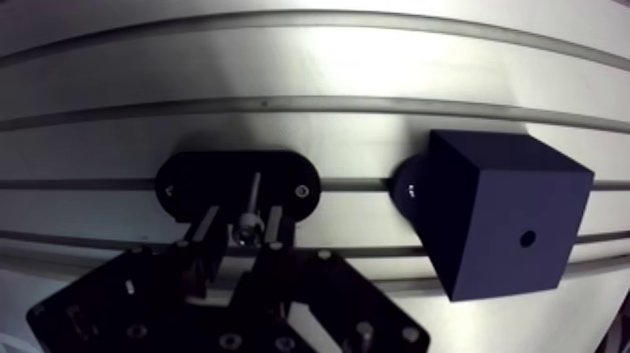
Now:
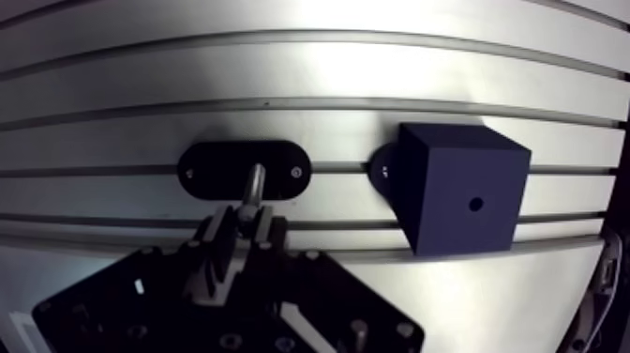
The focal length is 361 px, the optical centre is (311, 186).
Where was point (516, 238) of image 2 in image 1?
hidden
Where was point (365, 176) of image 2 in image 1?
[386, 194]
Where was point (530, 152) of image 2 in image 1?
[592, 174]
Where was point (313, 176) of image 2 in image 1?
[323, 194]
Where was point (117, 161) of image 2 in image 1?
[88, 173]
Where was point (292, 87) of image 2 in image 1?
[296, 84]
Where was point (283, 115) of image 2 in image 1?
[286, 118]
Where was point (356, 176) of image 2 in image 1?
[375, 194]
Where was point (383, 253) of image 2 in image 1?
[404, 284]
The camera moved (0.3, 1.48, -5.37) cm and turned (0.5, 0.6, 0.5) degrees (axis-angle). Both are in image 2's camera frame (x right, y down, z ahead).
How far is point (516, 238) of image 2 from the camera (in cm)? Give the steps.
In image 1: hidden, so can't triangulate
Depth by eye ≈ 30.4 cm
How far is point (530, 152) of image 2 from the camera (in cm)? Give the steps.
In image 1: (592, 174)
Lens distortion: too large to triangulate
Depth by eye ≈ 20.0 cm
